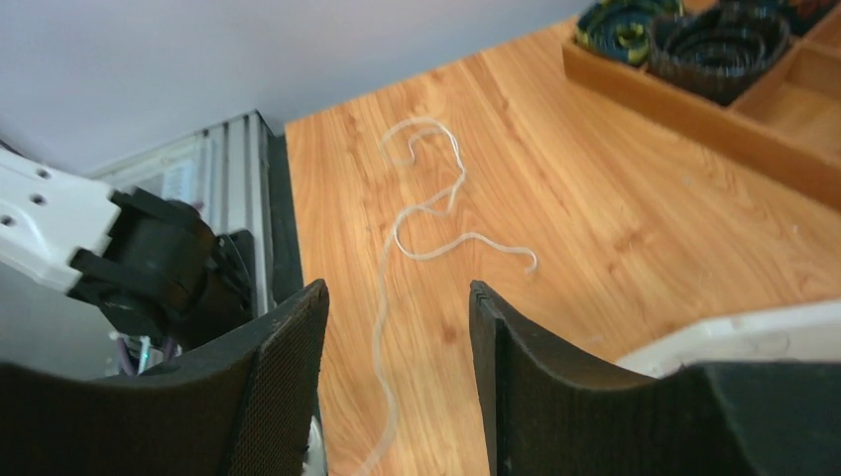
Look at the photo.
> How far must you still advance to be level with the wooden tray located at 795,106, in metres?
Close to 0.243 m.
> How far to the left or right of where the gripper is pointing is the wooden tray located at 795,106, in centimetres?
Just about 33.5 cm to the right.
